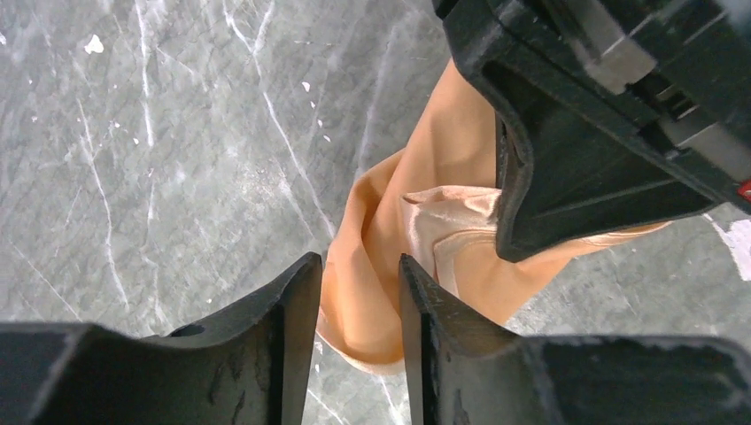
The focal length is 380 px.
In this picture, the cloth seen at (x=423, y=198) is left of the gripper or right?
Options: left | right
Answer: right
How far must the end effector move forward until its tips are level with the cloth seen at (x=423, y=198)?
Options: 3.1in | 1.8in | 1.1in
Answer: 1.1in
